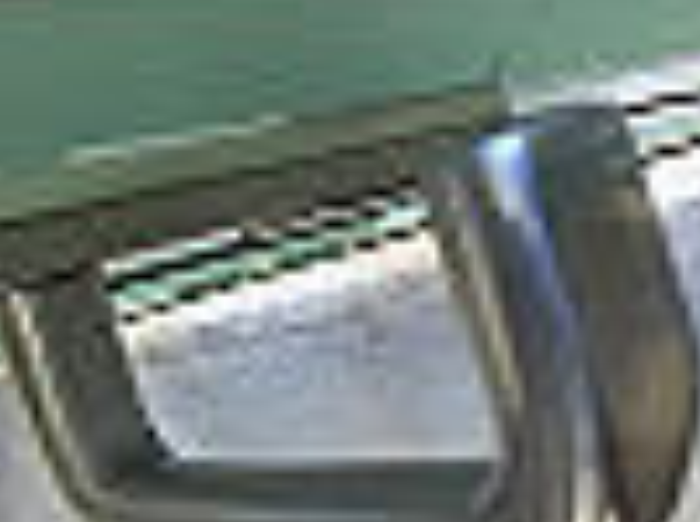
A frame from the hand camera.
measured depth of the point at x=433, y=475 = 131 millimetres
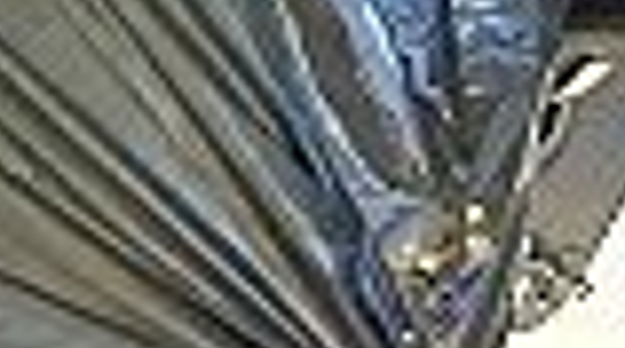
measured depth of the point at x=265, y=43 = 131 millimetres
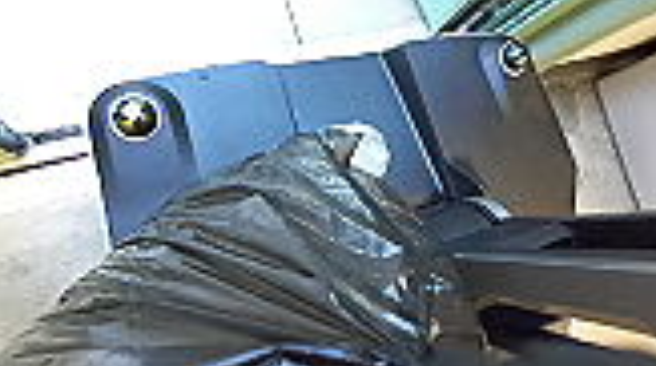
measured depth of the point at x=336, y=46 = 820 millimetres
